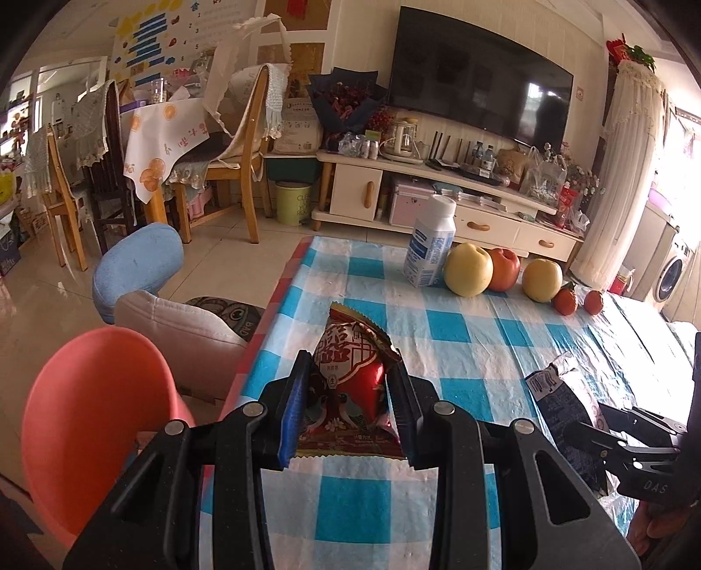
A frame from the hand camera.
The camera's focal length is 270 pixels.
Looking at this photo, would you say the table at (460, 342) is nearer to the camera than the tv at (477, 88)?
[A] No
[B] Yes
[B] Yes
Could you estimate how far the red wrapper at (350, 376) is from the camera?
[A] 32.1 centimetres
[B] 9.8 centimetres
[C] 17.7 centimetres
[B] 9.8 centimetres
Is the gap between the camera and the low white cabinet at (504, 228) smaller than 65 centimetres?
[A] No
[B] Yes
[A] No
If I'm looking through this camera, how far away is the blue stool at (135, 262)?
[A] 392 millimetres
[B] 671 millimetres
[A] 392 millimetres
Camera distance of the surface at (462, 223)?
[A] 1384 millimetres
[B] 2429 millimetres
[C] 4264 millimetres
[A] 1384 millimetres
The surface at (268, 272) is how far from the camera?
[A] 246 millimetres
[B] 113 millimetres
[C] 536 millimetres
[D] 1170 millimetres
[D] 1170 millimetres
